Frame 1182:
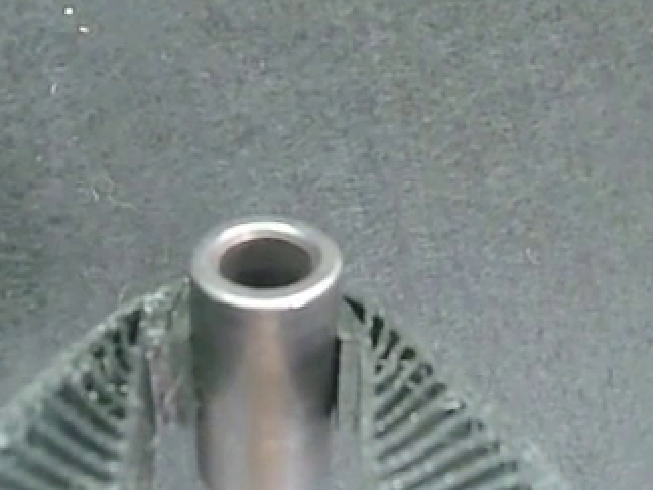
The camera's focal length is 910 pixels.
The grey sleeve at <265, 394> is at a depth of 11.9 centimetres.
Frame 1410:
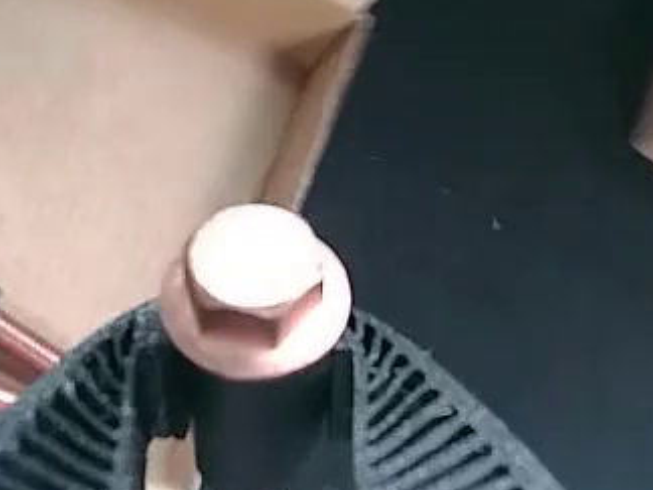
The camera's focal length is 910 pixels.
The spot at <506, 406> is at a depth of 31.7 centimetres.
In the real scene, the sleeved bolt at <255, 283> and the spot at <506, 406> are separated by 22.5 centimetres, point to point.
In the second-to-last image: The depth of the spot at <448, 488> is 9.5 centimetres.
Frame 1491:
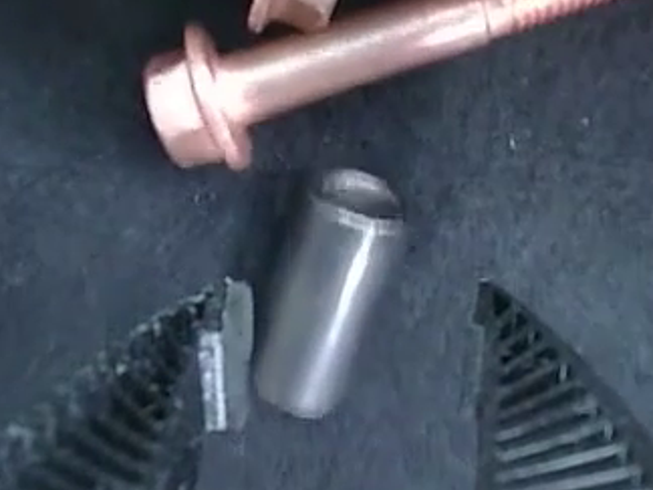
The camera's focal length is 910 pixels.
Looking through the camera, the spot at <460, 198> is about 14.6 centimetres away.
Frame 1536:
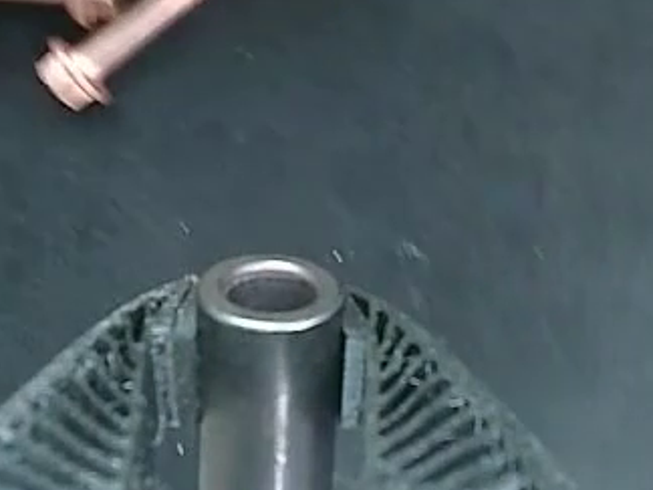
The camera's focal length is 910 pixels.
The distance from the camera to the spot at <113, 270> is 26.2 centimetres.
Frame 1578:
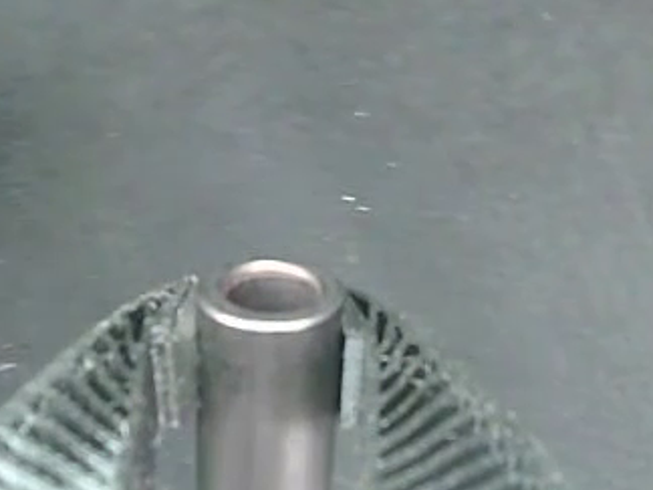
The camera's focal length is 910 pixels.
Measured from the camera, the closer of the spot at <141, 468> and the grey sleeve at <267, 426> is the spot at <141, 468>.
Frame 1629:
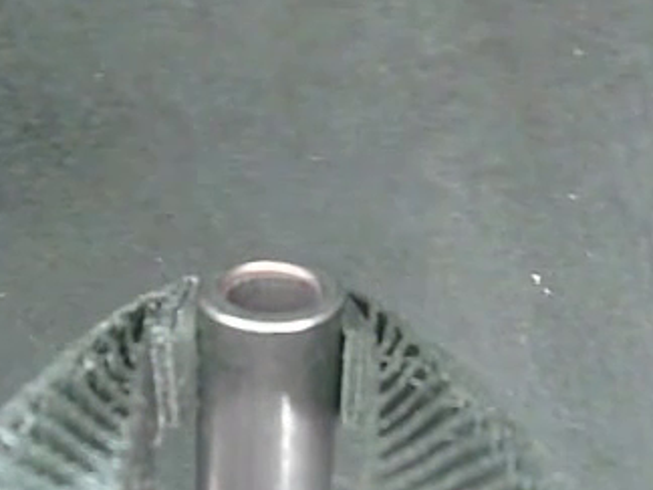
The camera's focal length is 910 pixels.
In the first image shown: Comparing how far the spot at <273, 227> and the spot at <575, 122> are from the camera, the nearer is the spot at <273, 227>.
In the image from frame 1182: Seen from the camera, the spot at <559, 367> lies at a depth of 21.1 centimetres.
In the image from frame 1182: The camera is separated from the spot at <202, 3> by 17.7 centimetres.
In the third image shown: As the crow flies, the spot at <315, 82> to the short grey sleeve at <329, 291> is 3.4 centimetres.
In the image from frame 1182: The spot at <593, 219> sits 21.5 centimetres from the camera.
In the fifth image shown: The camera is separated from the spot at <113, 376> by 10.8 centimetres.
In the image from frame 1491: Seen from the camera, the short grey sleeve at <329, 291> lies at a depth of 14.6 centimetres.
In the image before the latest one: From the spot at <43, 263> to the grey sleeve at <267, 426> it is 11.4 centimetres.
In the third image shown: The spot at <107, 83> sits 13.6 centimetres from the camera.
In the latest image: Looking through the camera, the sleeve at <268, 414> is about 12.1 centimetres away.
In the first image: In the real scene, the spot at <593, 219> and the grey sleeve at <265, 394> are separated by 12.1 centimetres, point to point.
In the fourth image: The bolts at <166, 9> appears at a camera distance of 23.6 centimetres.
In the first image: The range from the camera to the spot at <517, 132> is 20.6 centimetres.
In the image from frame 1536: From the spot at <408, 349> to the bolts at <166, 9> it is 15.0 centimetres.
